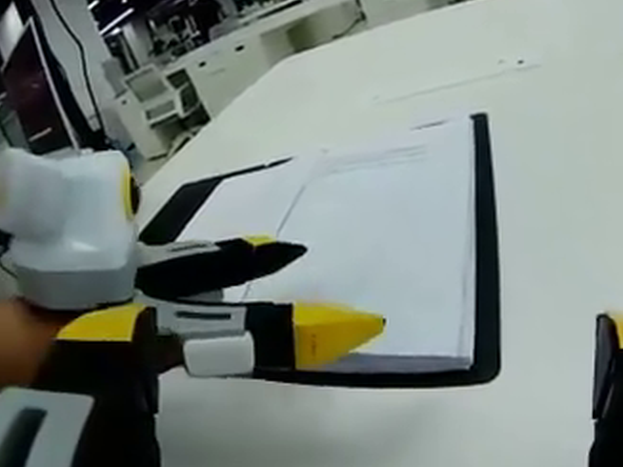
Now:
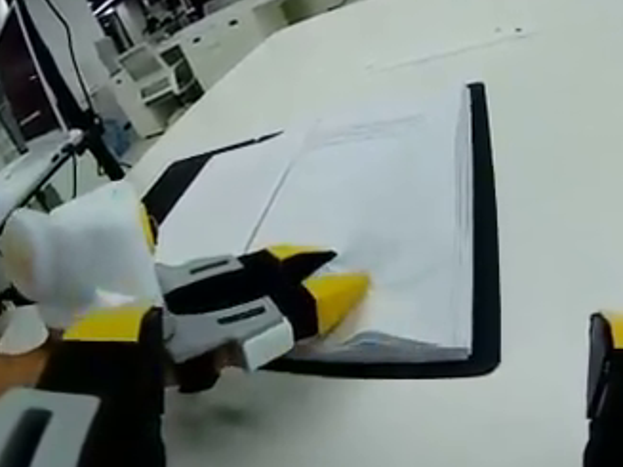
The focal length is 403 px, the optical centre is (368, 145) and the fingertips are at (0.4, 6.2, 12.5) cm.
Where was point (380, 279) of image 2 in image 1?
[386, 298]
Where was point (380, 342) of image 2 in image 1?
[385, 354]
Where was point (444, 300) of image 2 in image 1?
[448, 316]
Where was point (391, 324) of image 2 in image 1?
[395, 340]
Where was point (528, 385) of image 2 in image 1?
[527, 392]
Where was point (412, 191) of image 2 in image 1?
[417, 216]
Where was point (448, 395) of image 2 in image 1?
[451, 402]
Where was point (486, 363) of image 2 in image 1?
[487, 372]
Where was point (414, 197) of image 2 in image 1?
[419, 222]
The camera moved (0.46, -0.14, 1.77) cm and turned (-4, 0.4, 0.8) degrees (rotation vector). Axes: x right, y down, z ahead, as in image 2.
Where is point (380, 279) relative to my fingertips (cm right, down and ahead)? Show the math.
Match in image 1: (386, 298)
Lens distortion: too large to triangulate
Depth: about 24.2 cm
Right of the camera: about 0.7 cm
Down from the camera: about 8.3 cm
Offset = (right, down, depth) - fingertips = (0.7, 8.3, 24.2) - (0.4, 6.2, 12.5) = (0.3, 2.1, 11.7) cm
Would closing now pinch that exact spot? no
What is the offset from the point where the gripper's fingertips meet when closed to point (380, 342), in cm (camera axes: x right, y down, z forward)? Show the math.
Match in image 1: (385, 354)
Lens distortion: too large to triangulate
Depth: about 20.1 cm
Right of the camera: about 0.6 cm
Down from the camera: about 10.7 cm
Offset = (right, down, depth) - fingertips = (0.6, 10.7, 20.1) - (0.4, 6.2, 12.5) = (0.2, 4.5, 7.6) cm
Would closing now pinch that exact spot? no
